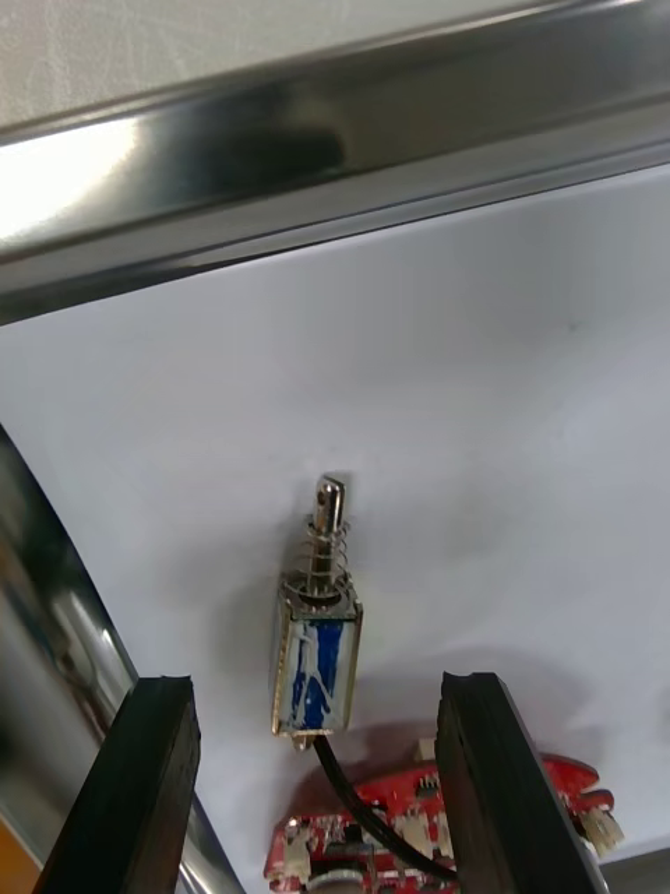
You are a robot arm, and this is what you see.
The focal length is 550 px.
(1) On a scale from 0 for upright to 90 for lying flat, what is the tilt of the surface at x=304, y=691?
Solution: 81 degrees
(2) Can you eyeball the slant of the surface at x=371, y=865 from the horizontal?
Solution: 3 degrees
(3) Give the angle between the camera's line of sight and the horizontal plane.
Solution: 64 degrees
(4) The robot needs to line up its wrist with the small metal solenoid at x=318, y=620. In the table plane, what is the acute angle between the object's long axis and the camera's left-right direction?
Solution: 84 degrees
